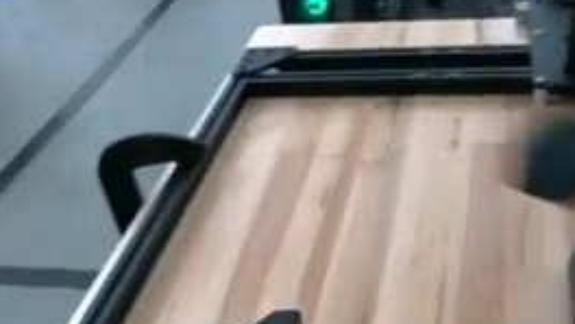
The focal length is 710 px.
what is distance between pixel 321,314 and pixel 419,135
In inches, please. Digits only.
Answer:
9.4
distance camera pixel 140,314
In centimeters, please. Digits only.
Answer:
53.4
